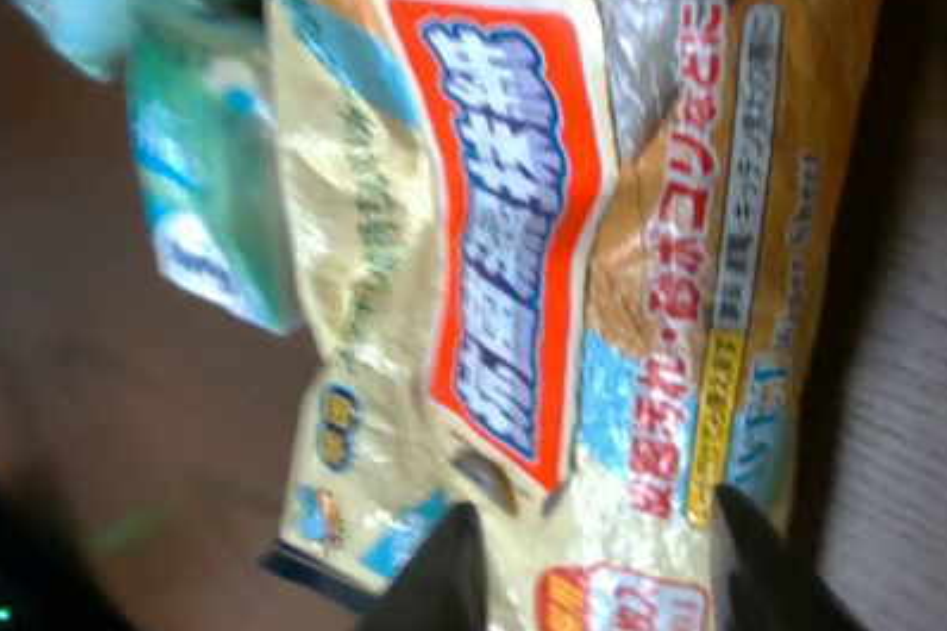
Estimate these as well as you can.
Q1. what in-plane offset gets the end effector aligned with the packet at (x=569, y=70) in the wrist cam view
A. 1 mm left / 53 mm up
B. 1 mm left / 53 mm down
A1. A. 1 mm left / 53 mm up

Q2. Is the packet at (x=569, y=70) beyond where the jaws end up after a 10 mm advance along their pointing direction?
A. Yes
B. No
A2. A. Yes

